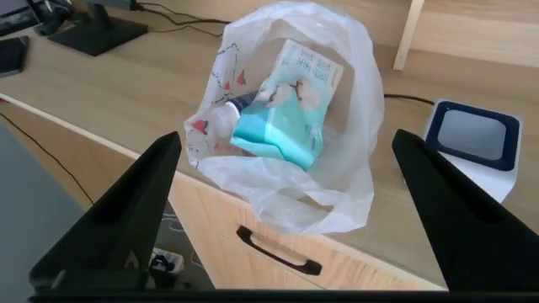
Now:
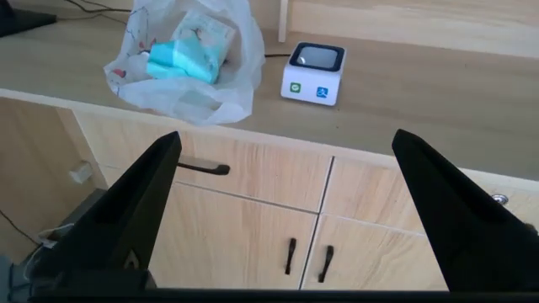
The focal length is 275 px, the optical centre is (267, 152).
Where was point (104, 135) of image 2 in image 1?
[181, 193]
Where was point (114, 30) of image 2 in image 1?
[201, 46]
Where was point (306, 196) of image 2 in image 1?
out of view
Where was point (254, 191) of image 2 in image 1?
hidden
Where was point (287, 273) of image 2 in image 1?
out of view
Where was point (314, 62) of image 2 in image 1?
[467, 142]
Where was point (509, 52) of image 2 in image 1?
out of view
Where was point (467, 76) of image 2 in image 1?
out of view
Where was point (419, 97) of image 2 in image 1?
out of view
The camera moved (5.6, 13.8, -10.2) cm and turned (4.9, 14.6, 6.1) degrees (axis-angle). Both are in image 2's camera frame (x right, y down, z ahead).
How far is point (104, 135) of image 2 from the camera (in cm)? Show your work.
Match in image 1: (181, 193)
Lens distortion: small
With the camera's turn undone = (181, 193) rotated by (-4.9, -14.6, -6.1) degrees = (100, 239)
Parallax in y = 239 - 135 = 104 px
Pixels from centre = 239 - 152 = 87 px
Depth = (focal length * move down - pixels from centre * move ahead) / parallax = (275 * 13.8 - 87 * (-10.2)) / 104 = (3795 - (-887.4)) / 104 = 4682.4 / 104 = 45.0 cm
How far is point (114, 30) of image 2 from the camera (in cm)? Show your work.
Match in image 1: (201, 46)
Lens distortion: small
With the camera's turn undone = (201, 46) rotated by (-4.9, -14.6, -6.1) degrees = (113, 75)
Parallax in y = 75 - 30 = 45 px
Pixels from centre = 75 - 152 = -77 px
Depth = (focal length * move down - pixels from centre * move ahead) / parallax = (275 * 13.8 - (-77) * (-10.2)) / 45 = (3795 - 785.4) / 45 = 3009.6 / 45 = 66.9 cm
